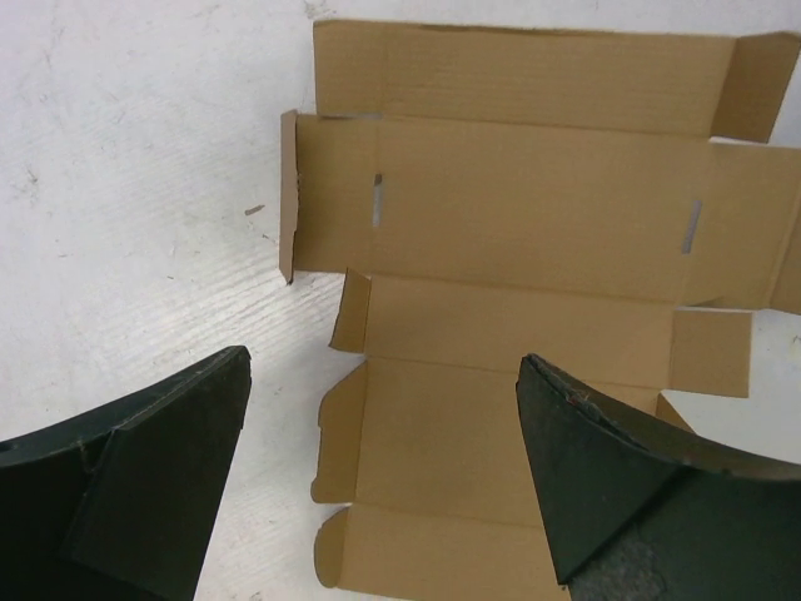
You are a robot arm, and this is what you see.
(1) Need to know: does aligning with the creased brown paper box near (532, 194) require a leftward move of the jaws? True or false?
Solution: False.
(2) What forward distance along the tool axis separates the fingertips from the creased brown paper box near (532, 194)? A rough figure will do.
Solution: 6 in.
